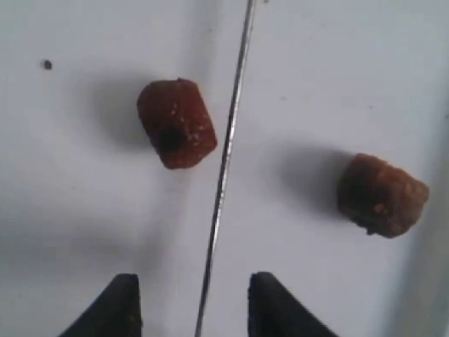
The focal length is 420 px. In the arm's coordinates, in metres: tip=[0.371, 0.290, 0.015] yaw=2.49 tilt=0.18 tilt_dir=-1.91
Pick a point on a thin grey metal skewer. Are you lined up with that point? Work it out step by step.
Thin grey metal skewer: pixel (207, 259)
Going straight down, the gripper lands at: (198, 268)
Gap right in the picture ~ 0.003 m
Gap up in the picture ~ 0.004 m
Picture right, in the arm's axes = (cos(yaw), sin(yaw)) = (cos(2.49), sin(2.49)) = (-0.795, 0.606)
Picture up, in the arm's axes = (-sin(yaw), cos(yaw)) = (-0.606, -0.795)
Move = gap right * picture right + gap up * picture up = 0.003 * (-0.795, 0.606) + 0.004 * (-0.606, -0.795) = (-0.005, -0.001) m
New position = tip + move = (0.371, 0.290) + (-0.005, -0.001) = (0.366, 0.289) m
Distance to move = sqrt((-0.005)**2 + (-0.001)**2) = 0.005 m
Lined up (within 0.02 m)? 0.005 < 0.02, so yes
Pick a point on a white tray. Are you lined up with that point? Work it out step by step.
White tray: pixel (49, 196)
Going straight down, the gripper lands at: (198, 268)
Gap right in the picture ~ -0.052 m
Gap up in the picture ~ 0.024 m
Picture right, in the arm's axes = (cos(yaw), sin(yaw)) = (cos(2.49), sin(2.49)) = (-0.795, 0.606)
Picture up, in the arm's axes = (-sin(yaw), cos(yaw)) = (-0.606, -0.795)
Move = gap right * picture right + gap up * picture up = -0.052 * (-0.795, 0.606) + 0.024 * (-0.606, -0.795) = (0.027, -0.051) m
New position = tip + move = (0.371, 0.290) + (0.027, -0.051) = (0.398, 0.239) m
Distance to move = sqrt(0.027**2 + (-0.051)**2) = 0.058 m
Lined up (within 0.02 m)? 0.058 >= 0.02, so no
